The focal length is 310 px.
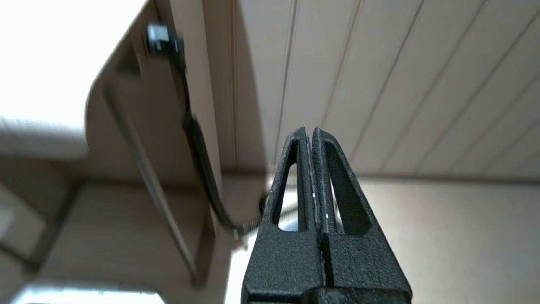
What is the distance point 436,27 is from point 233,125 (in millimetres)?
573

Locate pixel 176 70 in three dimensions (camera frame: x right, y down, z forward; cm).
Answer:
(-12.2, -10.6, 40.9)

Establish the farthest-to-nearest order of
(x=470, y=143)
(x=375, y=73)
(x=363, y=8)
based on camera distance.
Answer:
(x=470, y=143), (x=375, y=73), (x=363, y=8)

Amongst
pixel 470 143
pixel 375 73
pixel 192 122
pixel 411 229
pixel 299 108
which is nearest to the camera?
pixel 192 122

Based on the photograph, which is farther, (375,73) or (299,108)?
(299,108)

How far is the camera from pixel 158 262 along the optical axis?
1065 millimetres

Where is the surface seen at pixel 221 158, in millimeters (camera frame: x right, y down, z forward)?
(-164, 20, 1063)

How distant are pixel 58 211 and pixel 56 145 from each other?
1.090 m

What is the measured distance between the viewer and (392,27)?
0.643 metres

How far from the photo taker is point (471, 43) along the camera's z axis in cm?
66.7

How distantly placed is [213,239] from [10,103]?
2.995ft

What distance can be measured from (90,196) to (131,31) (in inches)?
42.46

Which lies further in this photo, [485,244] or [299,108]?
[485,244]

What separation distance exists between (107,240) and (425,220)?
1131 mm

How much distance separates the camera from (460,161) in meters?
1.049

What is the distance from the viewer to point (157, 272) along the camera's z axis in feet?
3.434

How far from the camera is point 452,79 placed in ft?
2.464

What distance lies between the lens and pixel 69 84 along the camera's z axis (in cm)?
25.5

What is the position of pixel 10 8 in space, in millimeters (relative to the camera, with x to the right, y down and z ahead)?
(-252, -140, 311)

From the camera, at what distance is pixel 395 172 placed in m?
1.117

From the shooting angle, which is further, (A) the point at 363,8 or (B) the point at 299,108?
(B) the point at 299,108

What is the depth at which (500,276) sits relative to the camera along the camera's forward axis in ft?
3.254

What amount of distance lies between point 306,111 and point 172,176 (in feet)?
1.711
